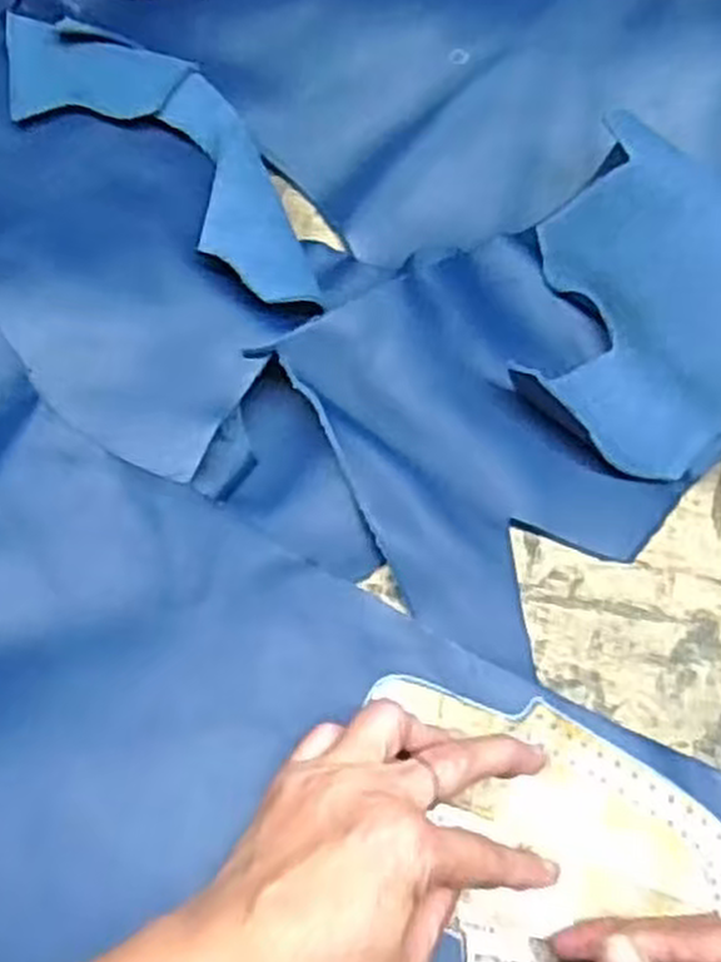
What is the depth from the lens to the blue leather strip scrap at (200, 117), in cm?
45.8
